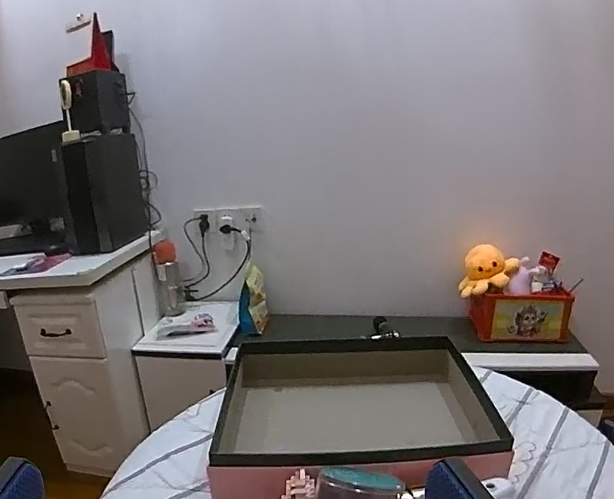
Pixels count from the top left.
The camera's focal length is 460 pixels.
1. Is the white desk at (2, 285) located more distant from the camera compared to the surface at (565, 255)?
No
2. what is distance between the pink box at (362, 412) and the round table at (586, 472)
Reply in plain English.
It's about 0.27 m.
3. Please report the distance between the lens and the round table at (586, 472). Reply in plain English.
The camera is 0.37 m from the round table at (586, 472).
4. what's the real distance the surface at (137, 341) to the jar at (354, 498)
Reply in plain English.
It comes to 1.22 m.
